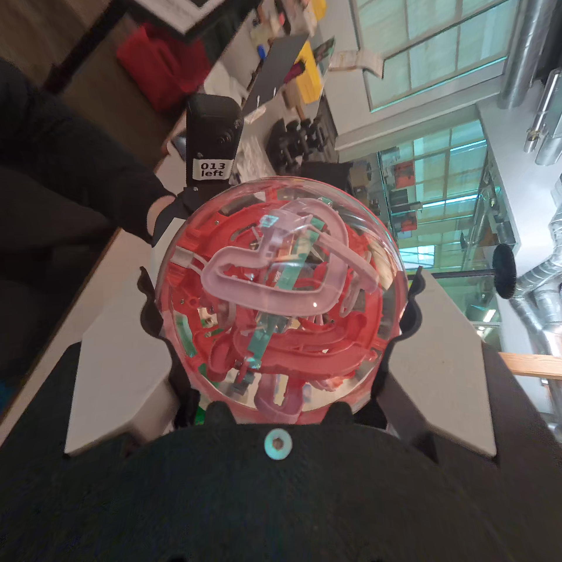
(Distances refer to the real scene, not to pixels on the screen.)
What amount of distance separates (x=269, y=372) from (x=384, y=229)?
10.1 centimetres

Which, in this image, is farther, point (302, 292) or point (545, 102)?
point (545, 102)

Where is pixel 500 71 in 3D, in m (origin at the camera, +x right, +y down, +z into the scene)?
(3.571, -3.400, 3.828)

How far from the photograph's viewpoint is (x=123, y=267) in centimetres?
60.5

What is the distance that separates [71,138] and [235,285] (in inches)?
14.86

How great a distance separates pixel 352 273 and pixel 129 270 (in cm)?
66.3

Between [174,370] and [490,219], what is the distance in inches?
252.13

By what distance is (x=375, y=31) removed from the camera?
375.9 centimetres

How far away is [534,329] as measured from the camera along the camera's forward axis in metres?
2.961

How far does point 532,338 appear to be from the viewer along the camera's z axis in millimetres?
3241

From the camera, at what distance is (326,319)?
123 mm

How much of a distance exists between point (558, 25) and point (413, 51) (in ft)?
5.589

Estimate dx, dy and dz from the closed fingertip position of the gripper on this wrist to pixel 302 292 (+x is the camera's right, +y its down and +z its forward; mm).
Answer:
(9, 20, -44)

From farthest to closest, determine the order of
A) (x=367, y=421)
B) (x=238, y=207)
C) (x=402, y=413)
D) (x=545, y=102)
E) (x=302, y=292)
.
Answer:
(x=545, y=102), (x=367, y=421), (x=238, y=207), (x=302, y=292), (x=402, y=413)

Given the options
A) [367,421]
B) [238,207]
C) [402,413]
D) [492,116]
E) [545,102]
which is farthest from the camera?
[492,116]

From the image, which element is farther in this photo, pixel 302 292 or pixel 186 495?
pixel 302 292

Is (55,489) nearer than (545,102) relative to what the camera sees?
Yes

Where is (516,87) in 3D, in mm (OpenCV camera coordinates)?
(3402, -2798, 3402)

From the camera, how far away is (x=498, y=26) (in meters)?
3.475

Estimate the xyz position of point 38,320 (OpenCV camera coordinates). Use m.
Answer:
(-0.505, 0.082, 0.490)

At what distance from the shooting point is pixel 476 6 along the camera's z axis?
3.358 m

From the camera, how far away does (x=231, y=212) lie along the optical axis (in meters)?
0.132

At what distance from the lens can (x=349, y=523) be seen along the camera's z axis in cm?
4.0

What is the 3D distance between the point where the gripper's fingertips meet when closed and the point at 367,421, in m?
0.679

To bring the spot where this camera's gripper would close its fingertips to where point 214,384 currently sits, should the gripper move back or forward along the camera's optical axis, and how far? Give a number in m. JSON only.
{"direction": "back", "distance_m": 0.029}

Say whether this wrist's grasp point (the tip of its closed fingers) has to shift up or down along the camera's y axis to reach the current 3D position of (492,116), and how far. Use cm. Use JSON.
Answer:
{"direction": "up", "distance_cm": 258.6}

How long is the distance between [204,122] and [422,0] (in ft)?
18.006
